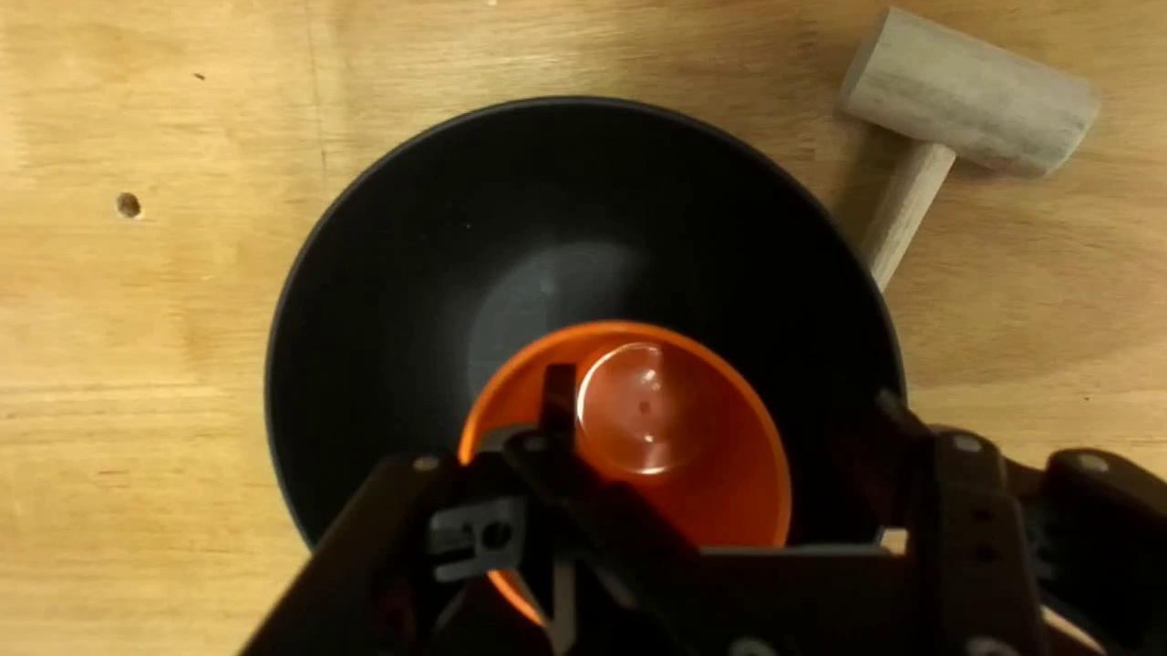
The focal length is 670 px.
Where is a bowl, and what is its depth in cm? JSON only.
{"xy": [383, 273], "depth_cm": 20.8}
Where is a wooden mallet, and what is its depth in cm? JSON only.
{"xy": [972, 97], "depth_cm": 18.3}
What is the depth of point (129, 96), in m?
0.24
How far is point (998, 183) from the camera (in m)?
0.21
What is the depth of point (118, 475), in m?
0.28
